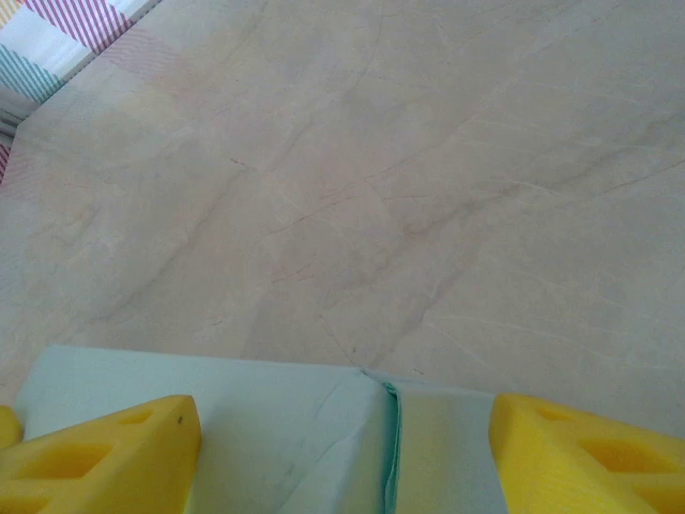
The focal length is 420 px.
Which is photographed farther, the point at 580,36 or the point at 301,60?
the point at 301,60

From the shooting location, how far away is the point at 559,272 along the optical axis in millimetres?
159

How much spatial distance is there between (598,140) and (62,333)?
0.428m

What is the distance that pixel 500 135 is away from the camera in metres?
0.188

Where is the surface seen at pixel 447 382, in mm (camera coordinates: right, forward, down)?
(45, 172, 51)

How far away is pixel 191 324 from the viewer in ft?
0.907

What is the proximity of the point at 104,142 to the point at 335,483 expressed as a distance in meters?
0.461

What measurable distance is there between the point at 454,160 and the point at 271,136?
135 millimetres

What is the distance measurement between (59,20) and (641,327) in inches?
26.25

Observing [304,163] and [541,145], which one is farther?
[304,163]

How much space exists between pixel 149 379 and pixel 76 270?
1.099 ft

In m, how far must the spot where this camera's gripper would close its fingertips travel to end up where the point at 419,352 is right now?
0.096

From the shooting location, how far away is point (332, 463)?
9.4 cm

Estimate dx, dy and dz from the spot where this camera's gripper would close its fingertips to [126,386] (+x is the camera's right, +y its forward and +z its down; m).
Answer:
(-0.067, 0.036, 0.004)

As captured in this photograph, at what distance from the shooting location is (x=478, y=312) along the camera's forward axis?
0.566ft

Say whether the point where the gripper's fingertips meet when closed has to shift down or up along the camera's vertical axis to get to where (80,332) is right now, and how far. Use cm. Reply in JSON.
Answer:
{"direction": "down", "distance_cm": 2.9}

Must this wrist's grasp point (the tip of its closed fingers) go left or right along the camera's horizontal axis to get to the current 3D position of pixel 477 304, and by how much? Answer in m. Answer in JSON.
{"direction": "right", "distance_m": 0.057}

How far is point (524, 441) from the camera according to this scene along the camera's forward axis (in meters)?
0.078

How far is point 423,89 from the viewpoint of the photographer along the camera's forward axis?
8.67 inches

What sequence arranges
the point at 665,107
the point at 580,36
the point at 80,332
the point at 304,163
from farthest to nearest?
the point at 80,332 → the point at 304,163 → the point at 580,36 → the point at 665,107

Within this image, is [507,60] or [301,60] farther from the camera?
[301,60]

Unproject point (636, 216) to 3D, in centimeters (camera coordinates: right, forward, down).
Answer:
(10.7, 15.0, -1.5)

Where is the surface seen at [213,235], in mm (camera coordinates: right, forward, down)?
(-85, 289, -16)

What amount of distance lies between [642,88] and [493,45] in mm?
70

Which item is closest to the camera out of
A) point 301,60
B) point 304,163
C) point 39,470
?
point 39,470

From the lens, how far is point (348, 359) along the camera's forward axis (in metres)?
0.202

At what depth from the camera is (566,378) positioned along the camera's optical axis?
14.9 centimetres
